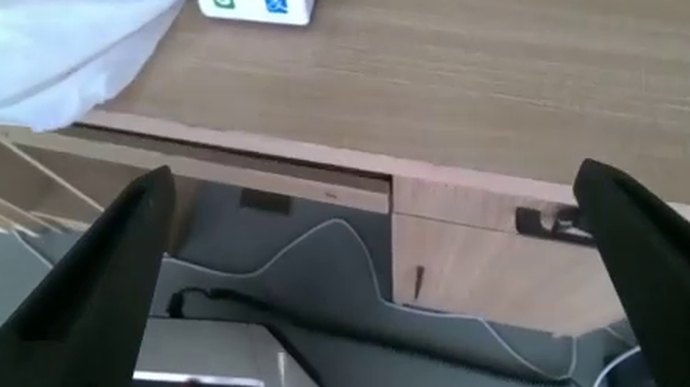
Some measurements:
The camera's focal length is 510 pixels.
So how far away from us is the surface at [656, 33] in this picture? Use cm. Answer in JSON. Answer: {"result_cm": 41.3}
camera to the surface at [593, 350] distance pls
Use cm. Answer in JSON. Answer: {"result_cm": 104.4}
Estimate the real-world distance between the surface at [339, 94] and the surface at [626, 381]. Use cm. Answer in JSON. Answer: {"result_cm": 92.5}
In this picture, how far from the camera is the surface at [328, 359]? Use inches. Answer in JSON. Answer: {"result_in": 41.6}
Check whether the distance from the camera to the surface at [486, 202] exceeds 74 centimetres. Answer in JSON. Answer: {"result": false}
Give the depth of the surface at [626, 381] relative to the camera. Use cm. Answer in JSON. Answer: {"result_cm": 99.7}
